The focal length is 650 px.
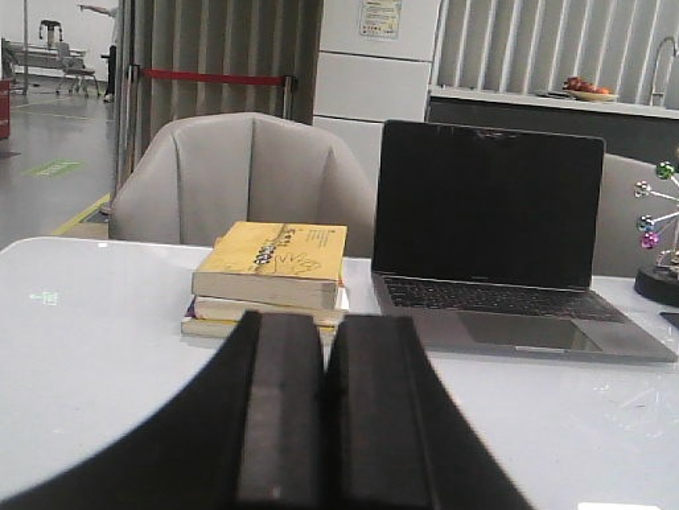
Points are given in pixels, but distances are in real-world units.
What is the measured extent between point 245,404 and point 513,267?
0.829m

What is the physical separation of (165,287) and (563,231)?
522mm

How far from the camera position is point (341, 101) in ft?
10.702

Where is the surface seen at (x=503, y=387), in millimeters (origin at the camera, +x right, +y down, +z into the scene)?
(152, 122, 612)

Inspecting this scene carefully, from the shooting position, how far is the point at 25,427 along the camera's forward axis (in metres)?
0.480

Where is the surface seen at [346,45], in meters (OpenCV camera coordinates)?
(0.037, -1.046, 3.182)

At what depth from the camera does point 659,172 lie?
0.865 m

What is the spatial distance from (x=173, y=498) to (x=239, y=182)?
1176 mm

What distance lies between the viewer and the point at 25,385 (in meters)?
0.535

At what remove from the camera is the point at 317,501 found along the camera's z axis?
0.071 m

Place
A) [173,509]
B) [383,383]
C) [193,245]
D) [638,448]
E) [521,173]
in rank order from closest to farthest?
[173,509], [383,383], [638,448], [521,173], [193,245]

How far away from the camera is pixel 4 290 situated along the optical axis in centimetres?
71.7

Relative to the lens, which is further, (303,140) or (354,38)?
(354,38)

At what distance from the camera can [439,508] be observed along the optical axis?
0.227 ft

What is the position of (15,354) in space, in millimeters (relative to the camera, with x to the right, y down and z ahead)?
(-288, 88, 581)

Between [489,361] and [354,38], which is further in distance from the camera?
[354,38]

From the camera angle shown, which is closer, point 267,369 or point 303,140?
point 267,369

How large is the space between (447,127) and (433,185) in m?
0.077

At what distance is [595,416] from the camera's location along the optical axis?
1.898ft

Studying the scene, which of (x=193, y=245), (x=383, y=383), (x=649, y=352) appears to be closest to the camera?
(x=383, y=383)

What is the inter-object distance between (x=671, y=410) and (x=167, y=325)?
0.486m

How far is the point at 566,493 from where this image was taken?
47.0 centimetres

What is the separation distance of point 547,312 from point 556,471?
0.318 metres
